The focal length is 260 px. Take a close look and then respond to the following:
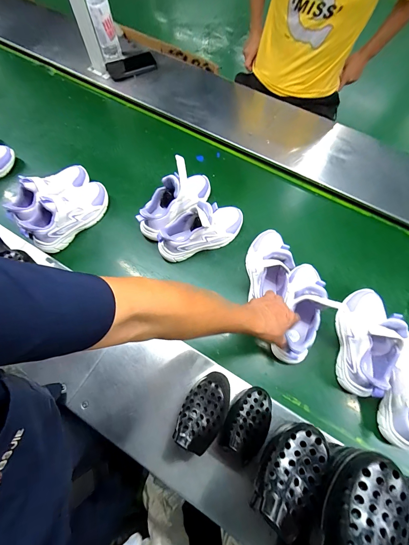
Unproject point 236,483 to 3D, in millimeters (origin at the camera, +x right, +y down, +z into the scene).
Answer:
(57, 388, 469)

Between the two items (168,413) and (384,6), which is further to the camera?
(384,6)

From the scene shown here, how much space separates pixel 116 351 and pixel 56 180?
482 mm

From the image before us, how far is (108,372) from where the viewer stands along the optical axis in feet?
1.809

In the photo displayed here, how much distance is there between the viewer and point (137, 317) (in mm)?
276

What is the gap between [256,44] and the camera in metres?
0.989

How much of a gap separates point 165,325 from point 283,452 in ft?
0.853

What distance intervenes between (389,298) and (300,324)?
258 mm

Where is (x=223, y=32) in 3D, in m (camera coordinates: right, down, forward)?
(0.135, -1.791, 1.986)

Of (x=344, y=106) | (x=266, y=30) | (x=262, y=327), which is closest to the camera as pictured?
(x=262, y=327)

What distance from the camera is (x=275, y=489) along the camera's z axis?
338mm

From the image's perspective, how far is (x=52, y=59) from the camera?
0.929 metres

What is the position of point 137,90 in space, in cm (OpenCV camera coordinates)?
(-23.3, -62.1, 89.8)

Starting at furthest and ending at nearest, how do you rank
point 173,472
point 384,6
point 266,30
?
1. point 266,30
2. point 384,6
3. point 173,472

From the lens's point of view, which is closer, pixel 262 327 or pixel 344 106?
pixel 262 327

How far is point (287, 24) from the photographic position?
31.23 inches

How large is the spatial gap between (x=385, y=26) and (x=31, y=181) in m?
1.162

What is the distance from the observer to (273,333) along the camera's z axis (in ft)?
1.448

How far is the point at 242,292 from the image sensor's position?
0.648m

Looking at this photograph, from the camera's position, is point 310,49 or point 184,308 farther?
point 310,49

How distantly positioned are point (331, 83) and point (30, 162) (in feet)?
3.441

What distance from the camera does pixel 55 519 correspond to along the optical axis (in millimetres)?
274

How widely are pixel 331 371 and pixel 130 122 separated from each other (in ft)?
3.067
